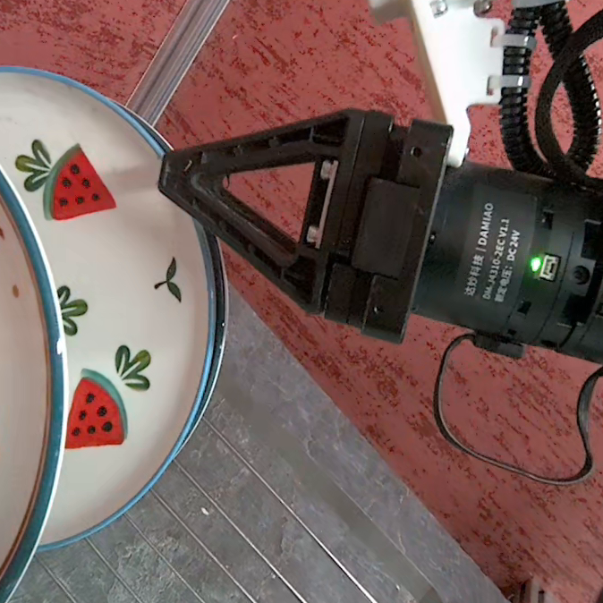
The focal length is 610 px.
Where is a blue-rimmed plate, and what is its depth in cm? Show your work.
Location: (138, 270)
Edges: (50, 74), (154, 481)
Size in the image = sqrt((154 - 50)^2 + (481 - 74)^2) = 420 px
Actual size: about 17.9 cm
Distance from the camera = focal length * actual size / size in the image = 610 * 17.9 / 420 = 26.0 cm
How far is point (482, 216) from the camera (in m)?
0.198
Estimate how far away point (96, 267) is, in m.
0.280
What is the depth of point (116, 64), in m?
0.758
